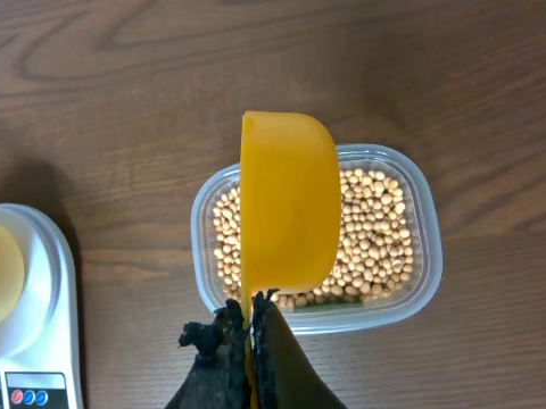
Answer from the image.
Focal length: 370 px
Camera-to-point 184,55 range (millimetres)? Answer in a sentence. Point 184,55 lies at roughly 351 mm from the camera.
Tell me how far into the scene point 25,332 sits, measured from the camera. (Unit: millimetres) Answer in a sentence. From the viewpoint of this photo, point 25,332 is 312 mm away.
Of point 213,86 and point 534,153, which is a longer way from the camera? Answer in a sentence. Checking point 213,86 against point 534,153, the farther from the camera turns out to be point 213,86.
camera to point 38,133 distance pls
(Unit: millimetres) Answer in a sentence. Looking through the camera, point 38,133 is about 368 mm away.
